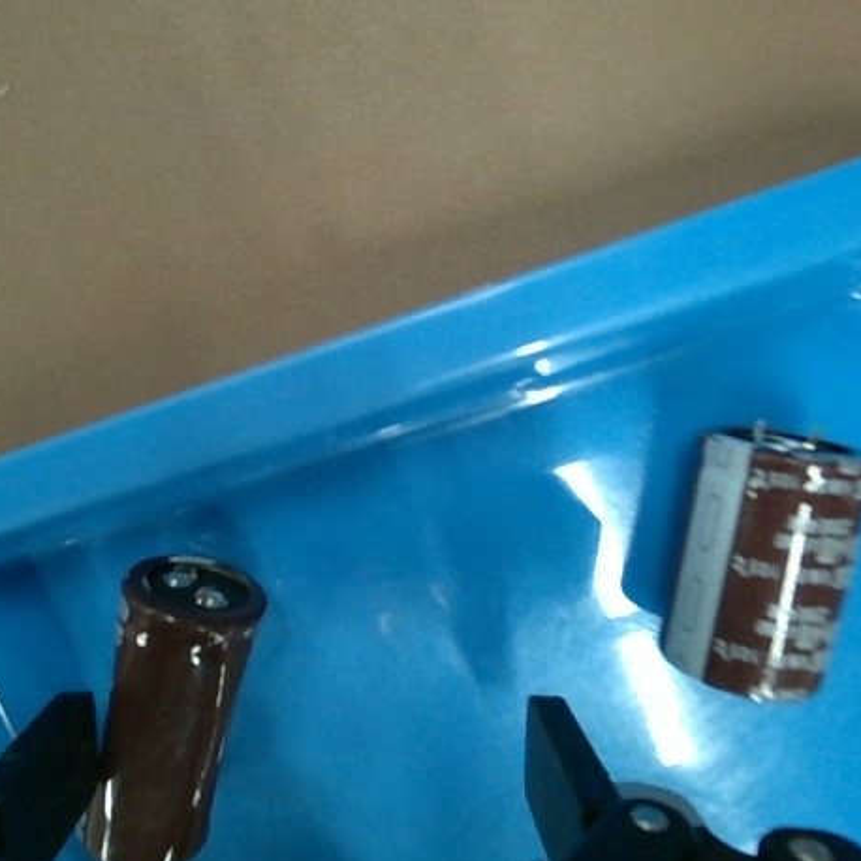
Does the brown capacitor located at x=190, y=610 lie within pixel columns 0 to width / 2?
Yes

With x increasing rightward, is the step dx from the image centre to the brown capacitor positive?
No

